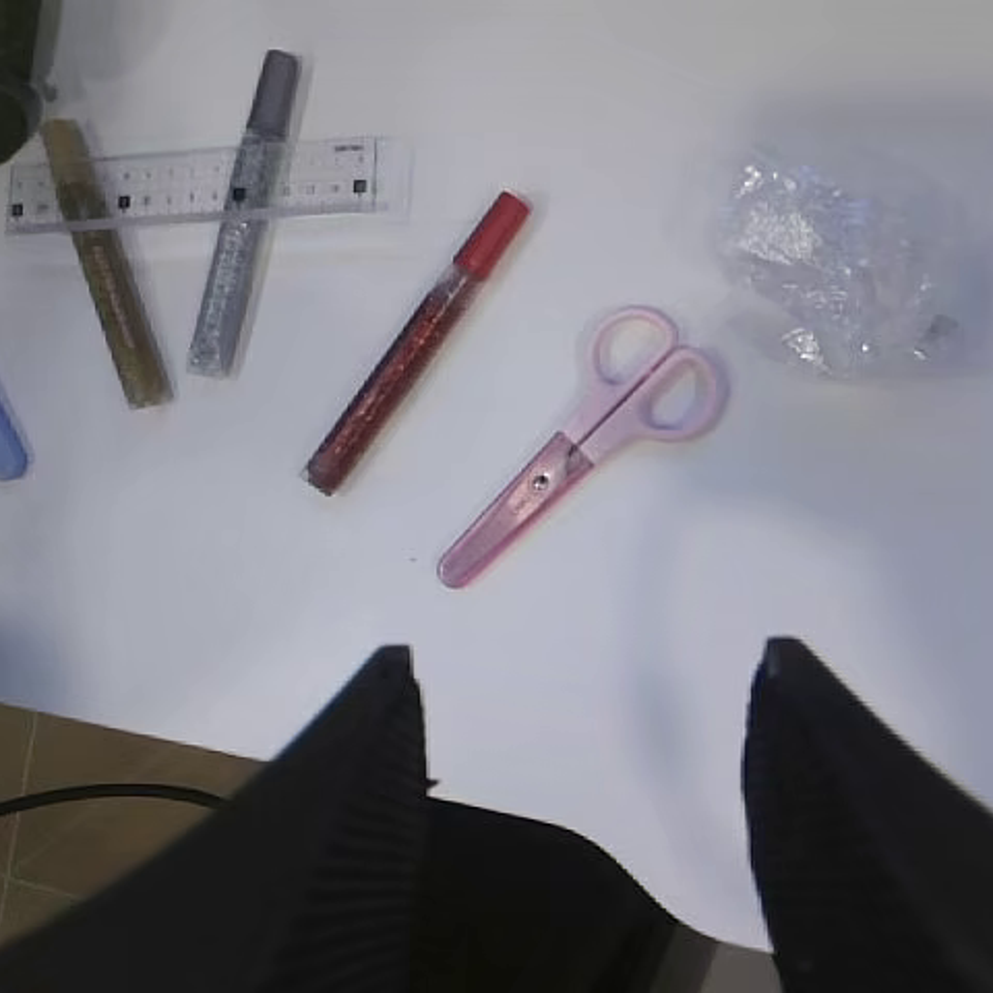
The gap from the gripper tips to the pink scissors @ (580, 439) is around 24.0 cm.
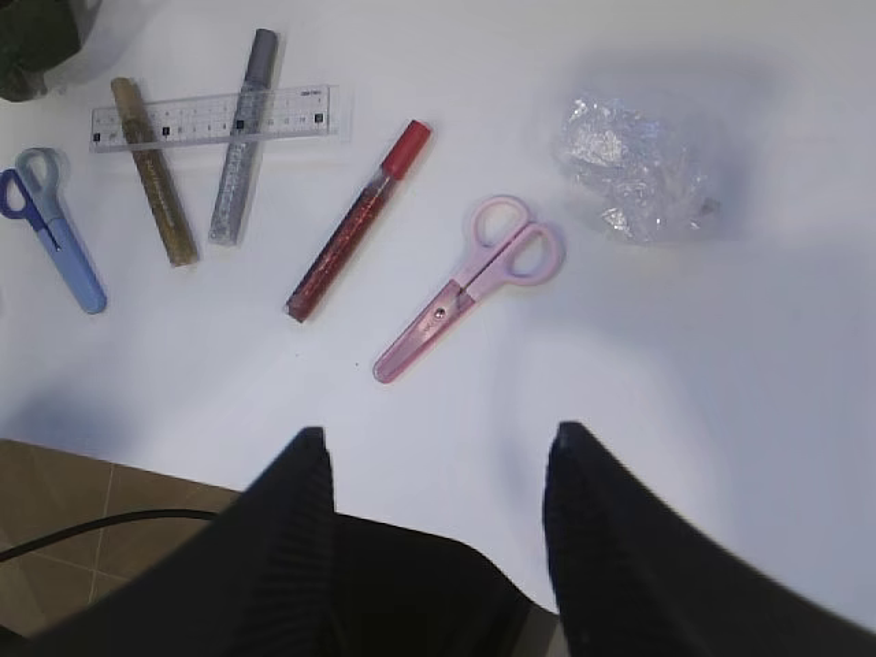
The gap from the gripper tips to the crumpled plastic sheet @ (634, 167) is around 23.0 cm.
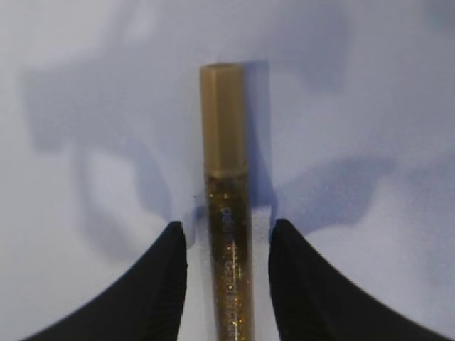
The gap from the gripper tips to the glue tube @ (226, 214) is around 1.5 cm.
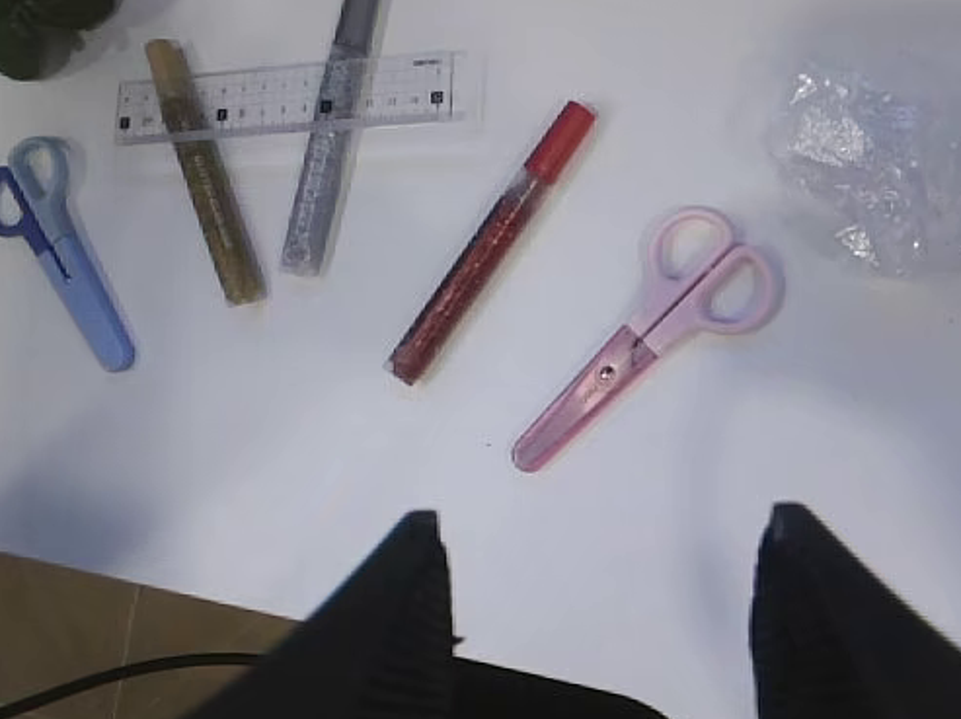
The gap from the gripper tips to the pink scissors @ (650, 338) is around 24.0 cm.
